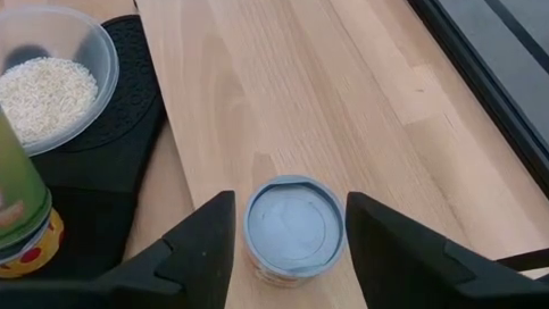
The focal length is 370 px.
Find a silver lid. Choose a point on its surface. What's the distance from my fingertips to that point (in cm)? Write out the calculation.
Where the fingertips would meet: at (293, 214), depth ≈ 10.9 cm
Silver lid: at (293, 215), depth ≈ 23.1 cm
Ahead = object depth − fingertip depth = 23.1 − 10.9 = 12.2 cm
Right of the fingertips ≈ 1.2 cm
Down from the fingertips ≈ 2.1 cm
Total distance = √(ahead² + right² + down²) = √(12.2² + 1.2² + 2.1²) = 12.4 cm
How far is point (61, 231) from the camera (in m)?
0.295
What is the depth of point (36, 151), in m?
0.291
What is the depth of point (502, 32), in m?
1.700
